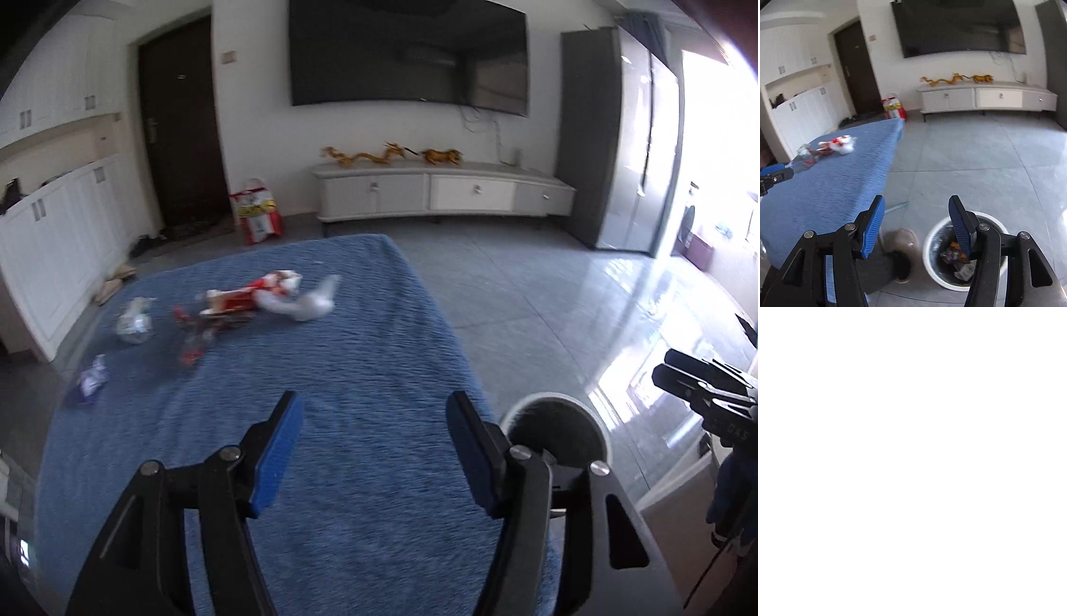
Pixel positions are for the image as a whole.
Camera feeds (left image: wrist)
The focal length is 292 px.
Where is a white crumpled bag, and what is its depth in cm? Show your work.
Location: (313, 304)
Edge pixels: (265, 310), (335, 294)
Size in the image = sqrt((335 - 265)^2 + (310 - 294)^2) = 72 px
True size: about 9.1 cm
Depth = focal length * true size / size in the image = 292 * 9.1 / 72 = 36.9 cm
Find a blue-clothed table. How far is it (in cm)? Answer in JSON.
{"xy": [379, 474], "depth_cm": 21.4}
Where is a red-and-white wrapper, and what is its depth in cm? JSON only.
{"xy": [247, 296], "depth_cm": 35.1}
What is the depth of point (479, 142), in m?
1.62
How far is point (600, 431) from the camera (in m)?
0.40
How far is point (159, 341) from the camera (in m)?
0.34
